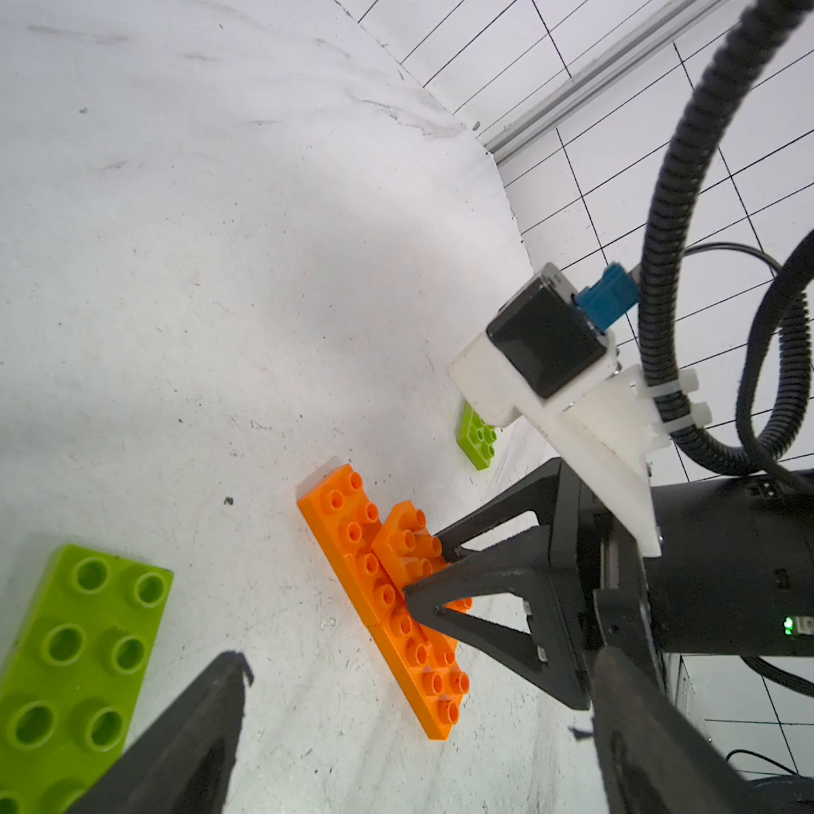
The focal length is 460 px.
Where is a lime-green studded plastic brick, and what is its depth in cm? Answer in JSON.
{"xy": [50, 733], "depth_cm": 10.6}
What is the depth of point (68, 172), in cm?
16.6
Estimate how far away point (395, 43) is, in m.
0.516
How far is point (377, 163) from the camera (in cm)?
38.1
